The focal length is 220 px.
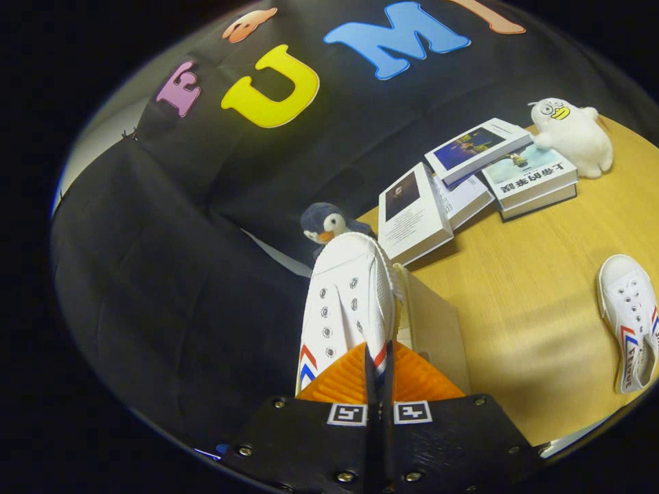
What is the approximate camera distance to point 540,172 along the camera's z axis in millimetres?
236

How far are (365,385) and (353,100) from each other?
2.507 ft

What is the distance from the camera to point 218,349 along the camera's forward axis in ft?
2.330

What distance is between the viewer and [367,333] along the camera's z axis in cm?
12.5

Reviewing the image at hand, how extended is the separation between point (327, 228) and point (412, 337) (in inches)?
14.16

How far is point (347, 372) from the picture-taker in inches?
3.88

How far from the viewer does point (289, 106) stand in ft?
1.982

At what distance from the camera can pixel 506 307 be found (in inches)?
9.96

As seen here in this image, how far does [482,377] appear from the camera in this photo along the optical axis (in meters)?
0.221

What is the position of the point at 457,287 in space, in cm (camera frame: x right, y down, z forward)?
(22.6, 8.3, 34.9)

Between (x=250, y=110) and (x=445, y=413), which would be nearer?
(x=445, y=413)

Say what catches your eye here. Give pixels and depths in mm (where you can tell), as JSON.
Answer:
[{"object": "white duck plush", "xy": [572, 134]}, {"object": "white canvas shoe", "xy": [346, 301], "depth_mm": 149}, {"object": "small penguin plush", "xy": [326, 223], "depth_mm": 499}, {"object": "pale storage box", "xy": [437, 329], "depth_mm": 229}, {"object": "wooden table", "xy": [537, 288], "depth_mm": 222}]

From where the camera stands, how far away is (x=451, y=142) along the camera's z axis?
0.465 m

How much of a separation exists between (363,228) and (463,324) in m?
0.341

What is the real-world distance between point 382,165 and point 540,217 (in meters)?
0.561

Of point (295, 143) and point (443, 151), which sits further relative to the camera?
point (295, 143)

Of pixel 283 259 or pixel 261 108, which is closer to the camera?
pixel 261 108

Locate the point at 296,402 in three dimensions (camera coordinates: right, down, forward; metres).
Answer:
(-0.018, 0.069, 0.068)
